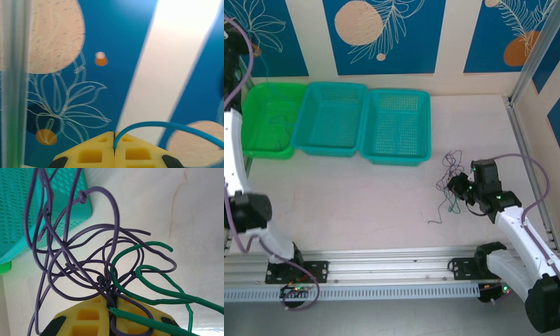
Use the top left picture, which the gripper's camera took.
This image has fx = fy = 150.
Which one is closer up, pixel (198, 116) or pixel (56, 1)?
pixel (56, 1)

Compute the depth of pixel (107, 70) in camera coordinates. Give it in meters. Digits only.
0.358

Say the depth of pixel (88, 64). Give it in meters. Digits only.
0.356

